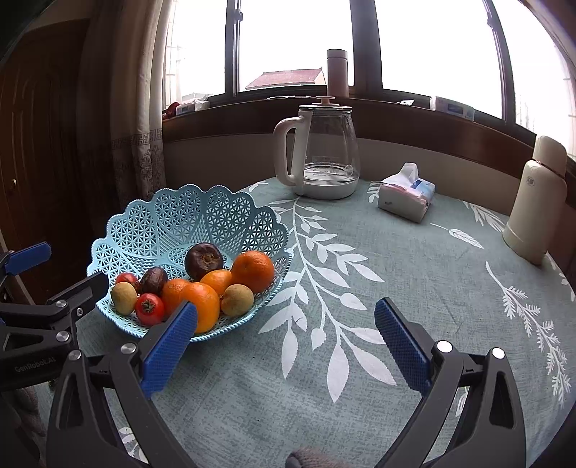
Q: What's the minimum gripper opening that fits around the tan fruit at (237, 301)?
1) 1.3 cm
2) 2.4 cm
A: 2
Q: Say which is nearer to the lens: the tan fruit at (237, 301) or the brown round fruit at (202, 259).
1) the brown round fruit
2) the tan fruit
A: 2
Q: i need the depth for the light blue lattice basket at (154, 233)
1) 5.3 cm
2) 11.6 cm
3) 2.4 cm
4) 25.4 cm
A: 4
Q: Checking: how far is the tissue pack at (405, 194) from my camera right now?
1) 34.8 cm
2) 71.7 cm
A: 1
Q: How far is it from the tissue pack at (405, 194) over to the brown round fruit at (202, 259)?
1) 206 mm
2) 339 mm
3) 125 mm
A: 2
